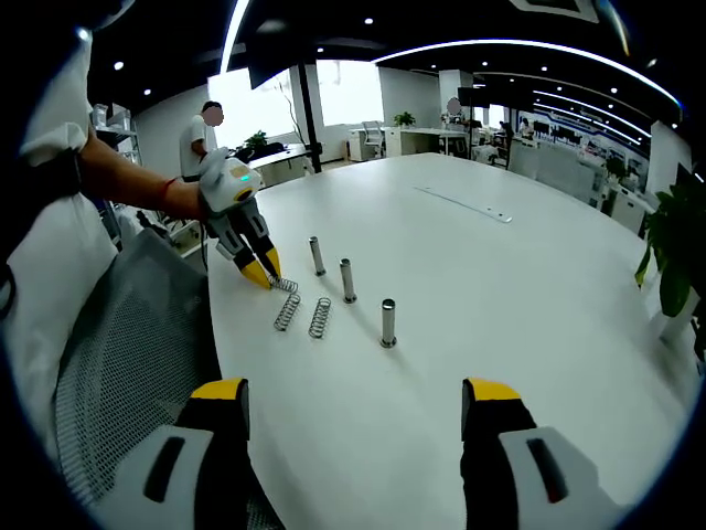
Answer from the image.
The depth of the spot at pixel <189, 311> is 28.0 centimetres.
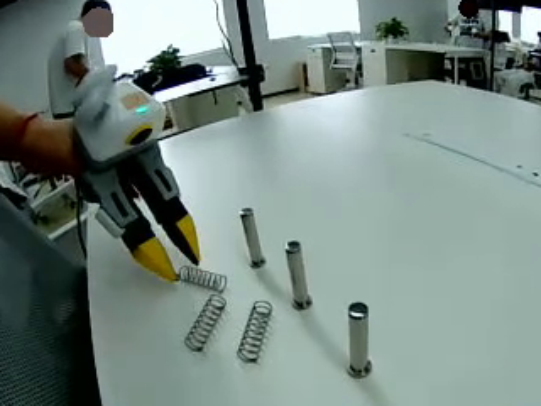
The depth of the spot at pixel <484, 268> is 27.9 centimetres.
